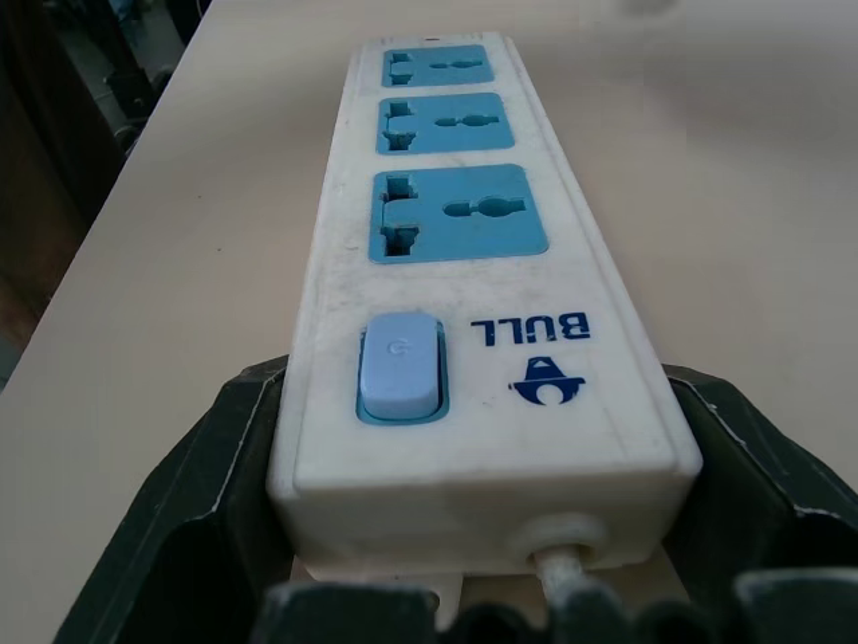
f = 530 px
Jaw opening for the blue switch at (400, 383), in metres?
0.011
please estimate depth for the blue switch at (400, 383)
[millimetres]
70
